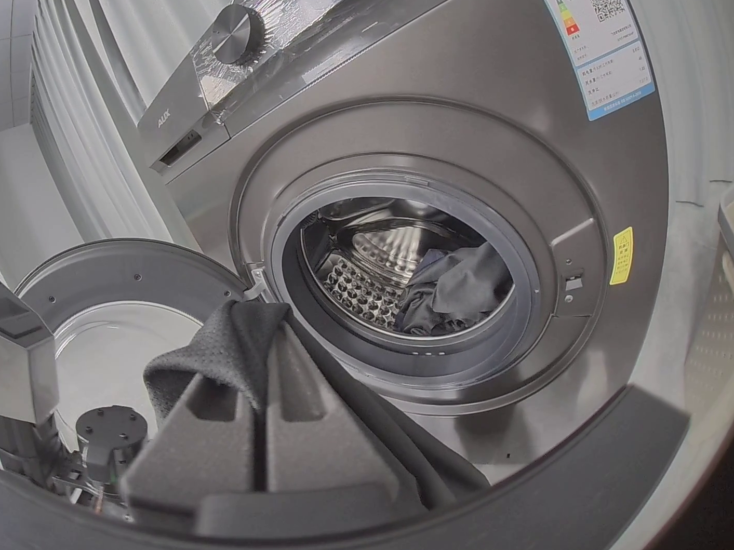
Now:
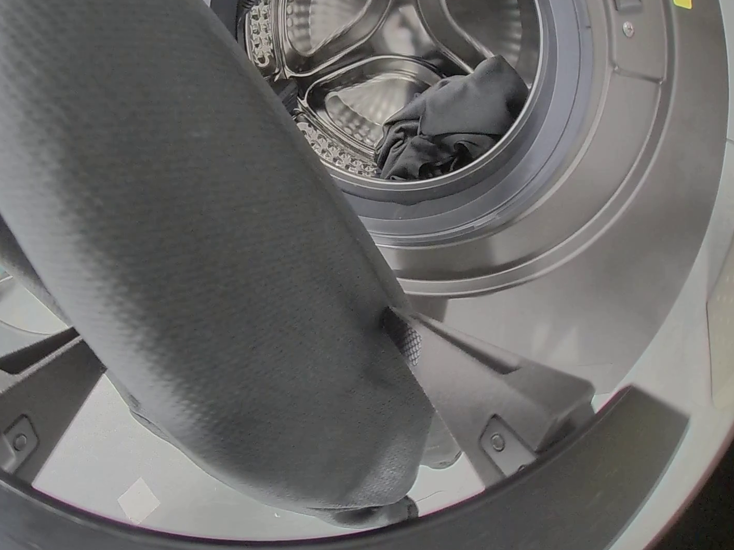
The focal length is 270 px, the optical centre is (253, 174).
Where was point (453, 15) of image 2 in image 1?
hidden
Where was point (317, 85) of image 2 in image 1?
[346, 228]
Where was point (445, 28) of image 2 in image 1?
hidden
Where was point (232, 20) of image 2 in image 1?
[295, 238]
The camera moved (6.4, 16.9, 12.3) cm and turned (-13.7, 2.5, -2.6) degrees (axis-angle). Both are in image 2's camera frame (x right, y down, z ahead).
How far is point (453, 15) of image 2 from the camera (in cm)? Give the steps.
In image 1: hidden, so can't triangulate
Estimated depth ≈ 30.5 cm
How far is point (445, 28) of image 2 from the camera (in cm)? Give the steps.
In image 1: hidden, so can't triangulate
Estimated depth ≈ 32.1 cm
